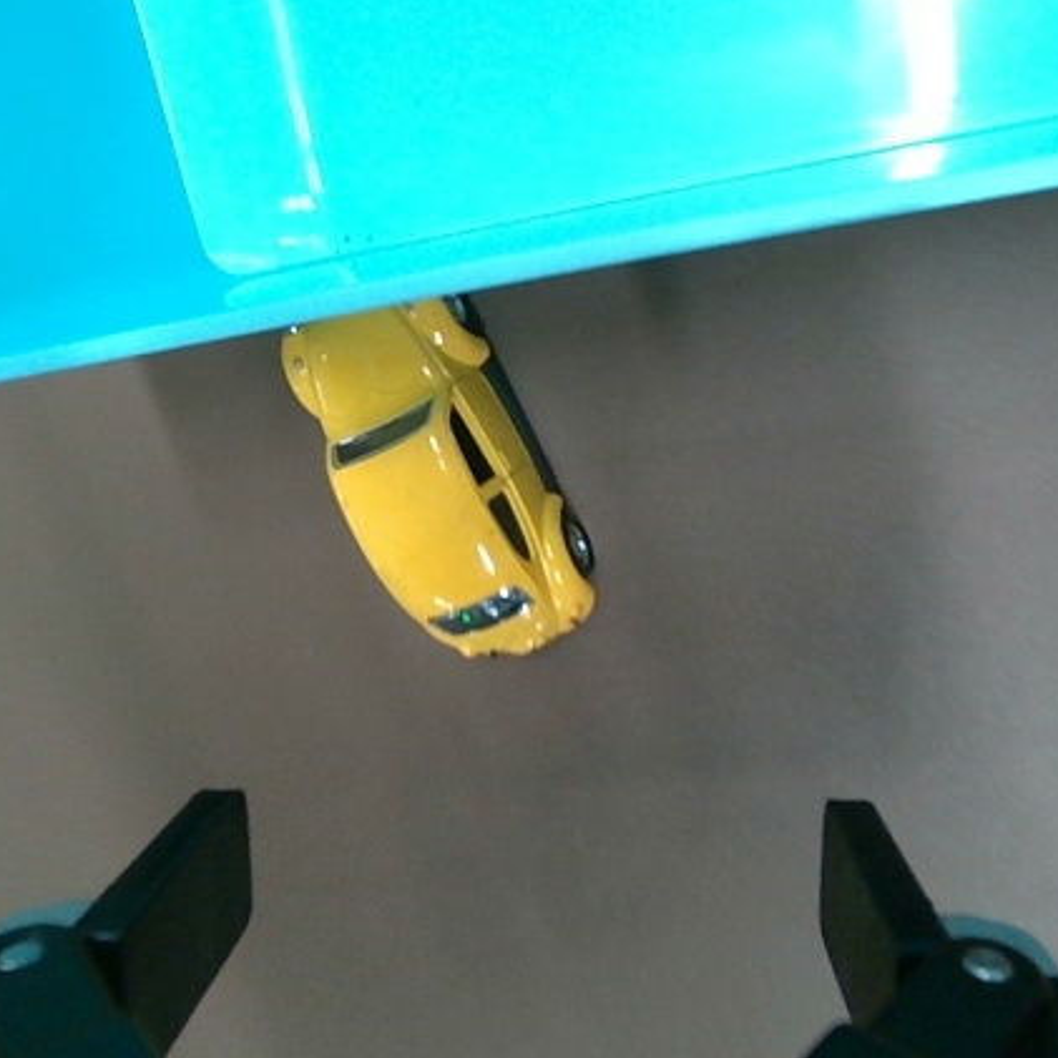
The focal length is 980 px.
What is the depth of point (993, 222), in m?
0.219
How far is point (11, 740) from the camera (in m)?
0.316
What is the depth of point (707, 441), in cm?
24.7
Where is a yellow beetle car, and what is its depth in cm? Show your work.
Pixel: (458, 513)
Opposite edges: (348, 521), (532, 429)
Span in the image = √((532 − 348)² + (521 − 429)²) = 206 px
Real span ≈ 5.2 cm
Distance = focal length × real span / span in the image = 980 × 5.2 / 206 = 24.7 cm
